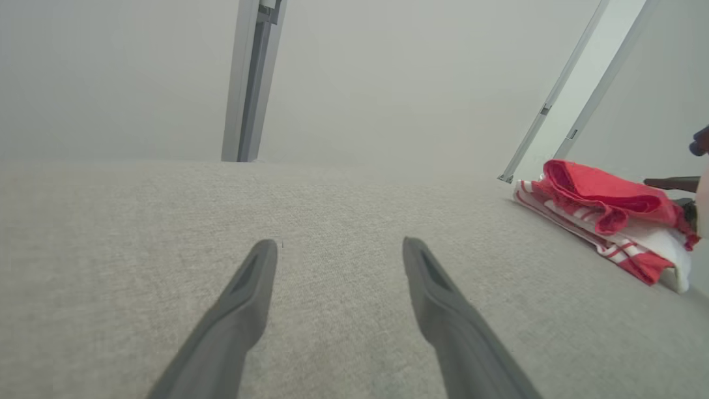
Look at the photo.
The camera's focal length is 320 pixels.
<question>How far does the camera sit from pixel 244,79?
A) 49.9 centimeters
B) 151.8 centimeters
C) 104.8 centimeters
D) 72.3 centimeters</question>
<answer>A</answer>
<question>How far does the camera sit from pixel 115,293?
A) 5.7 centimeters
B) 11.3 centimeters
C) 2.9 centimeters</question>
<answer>B</answer>
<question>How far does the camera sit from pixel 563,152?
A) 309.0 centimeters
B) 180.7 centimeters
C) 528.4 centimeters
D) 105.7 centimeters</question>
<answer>D</answer>
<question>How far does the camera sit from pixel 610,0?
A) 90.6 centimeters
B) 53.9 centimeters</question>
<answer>A</answer>
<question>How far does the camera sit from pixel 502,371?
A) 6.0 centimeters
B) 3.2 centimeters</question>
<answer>A</answer>
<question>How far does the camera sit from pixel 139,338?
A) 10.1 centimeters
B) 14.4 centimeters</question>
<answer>A</answer>
